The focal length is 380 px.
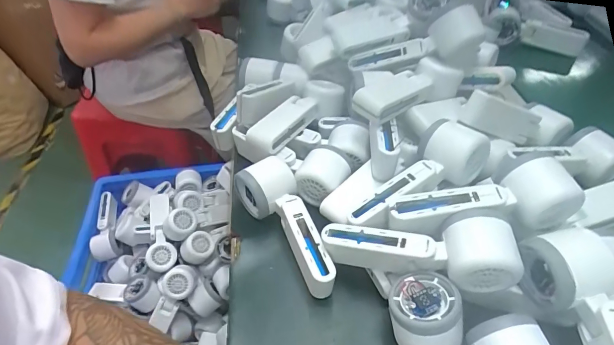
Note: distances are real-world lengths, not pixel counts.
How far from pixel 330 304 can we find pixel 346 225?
0.080m

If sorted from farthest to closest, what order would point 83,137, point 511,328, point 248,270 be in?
1. point 83,137
2. point 248,270
3. point 511,328

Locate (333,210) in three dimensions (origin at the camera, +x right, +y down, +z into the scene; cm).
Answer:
(2.8, 4.1, 41.4)

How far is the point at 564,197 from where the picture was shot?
0.330 meters

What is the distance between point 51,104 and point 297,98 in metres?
1.762

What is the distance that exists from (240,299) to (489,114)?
1.100 ft

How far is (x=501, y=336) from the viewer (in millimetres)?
297

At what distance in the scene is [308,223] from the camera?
386mm

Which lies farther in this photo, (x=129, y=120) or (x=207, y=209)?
(x=129, y=120)

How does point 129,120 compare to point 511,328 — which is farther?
point 129,120

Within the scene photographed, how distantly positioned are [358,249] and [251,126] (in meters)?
0.207

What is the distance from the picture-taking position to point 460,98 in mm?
488

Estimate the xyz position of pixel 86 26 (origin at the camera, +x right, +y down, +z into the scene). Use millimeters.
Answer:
(-405, -269, 707)

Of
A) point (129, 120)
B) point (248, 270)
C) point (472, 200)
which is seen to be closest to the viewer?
point (472, 200)

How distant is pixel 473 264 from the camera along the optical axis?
302 millimetres

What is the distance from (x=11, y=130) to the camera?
159.1 centimetres

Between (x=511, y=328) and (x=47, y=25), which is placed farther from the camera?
(x=47, y=25)

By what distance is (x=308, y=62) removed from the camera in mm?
616

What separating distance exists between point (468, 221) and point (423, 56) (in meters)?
0.253

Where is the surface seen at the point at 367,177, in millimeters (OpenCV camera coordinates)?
(66, 6, 419)

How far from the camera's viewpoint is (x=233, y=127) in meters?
0.490

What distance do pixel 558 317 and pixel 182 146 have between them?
955 mm

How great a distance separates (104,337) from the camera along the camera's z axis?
275 millimetres
